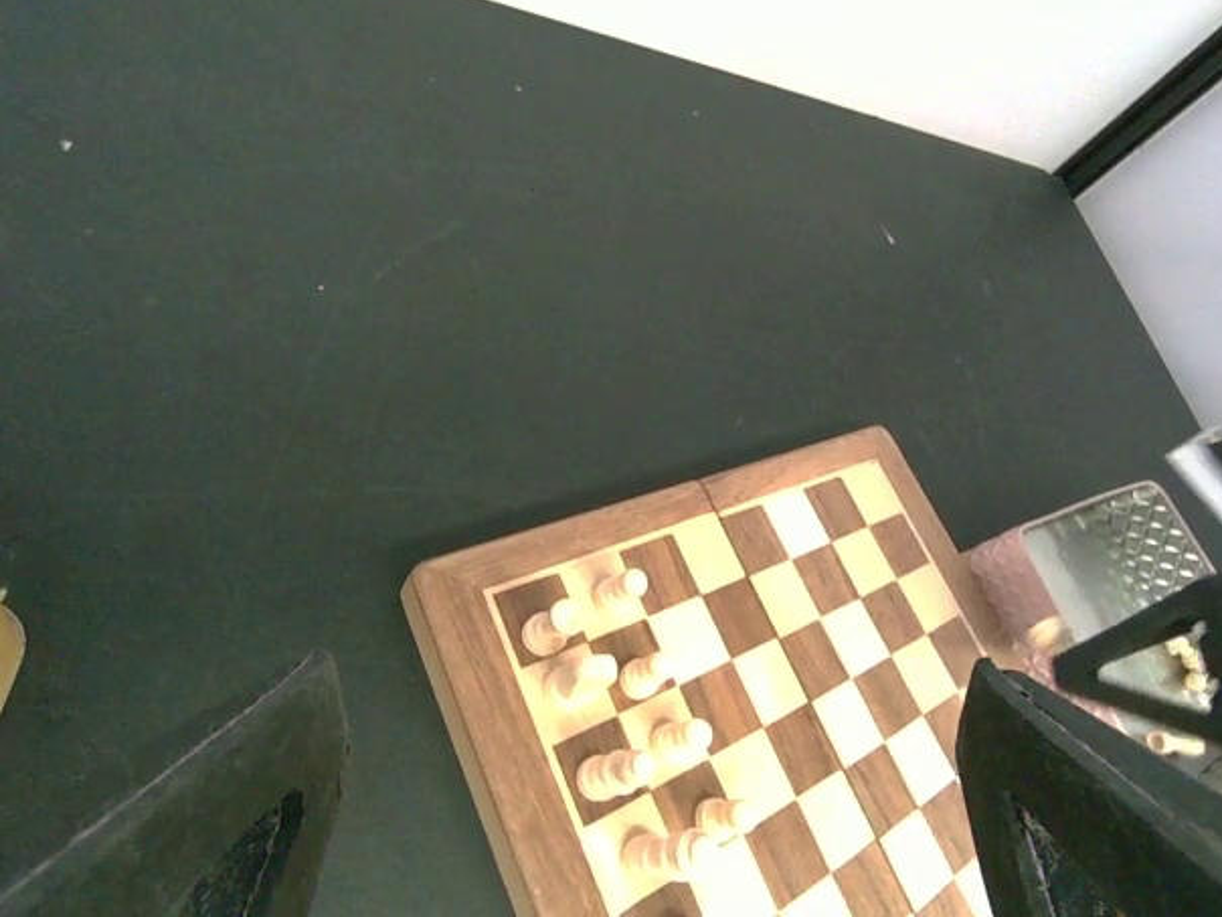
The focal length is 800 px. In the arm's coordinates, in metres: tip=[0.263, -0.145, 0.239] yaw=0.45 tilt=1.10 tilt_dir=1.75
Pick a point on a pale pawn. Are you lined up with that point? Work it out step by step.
Pale pawn: at (676, 857)
Spot straight below the gripper: (355, 864)
Offset right in the picture ≈ 0.102 m
Offset up in the picture ≈ 0.004 m
Picture right, in the arm's axes = (cos(yaw), sin(yaw)) = (cos(0.45), sin(0.45)) = (0.900, 0.435)
Picture up, in the arm's axes = (-sin(yaw), cos(yaw)) = (-0.435, 0.900)
Move = offset right * picture right + offset up * picture up = 0.102 * (0.900, 0.435) + 0.004 * (-0.435, 0.900) = (0.090, 0.048) m
Target = tip + move = (0.263, -0.145) + (0.090, 0.048) = (0.353, -0.097) m
Distance to move = sqrt(0.090^2 + 0.048^2) = 0.102 m
Lined up (within 0.02 m)? 0.102 >= 0.02, so no
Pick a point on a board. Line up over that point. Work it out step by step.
Board: at (812, 592)
Spot straight below the gripper: (355, 864)
Offset right in the picture ≈ 0.183 m
Offset up in the picture ≈ 0.124 m
Picture right, in the arm's axes = (cos(yaw), sin(yaw)) = (cos(0.45), sin(0.45)) = (0.900, 0.435)
Picture up, in the arm's axes = (-sin(yaw), cos(yaw)) = (-0.435, 0.900)
Move = offset right * picture right + offset up * picture up = 0.183 * (0.900, 0.435) + 0.124 * (-0.435, 0.900) = (0.111, 0.191) m
Target = tip + move = (0.263, -0.145) + (0.111, 0.191) = (0.374, 0.046) m
Distance to move = sqrt(0.111^2 + 0.191^2) = 0.221 m
Lined up already (within 0.02 m)? 0.221 >= 0.02, so no
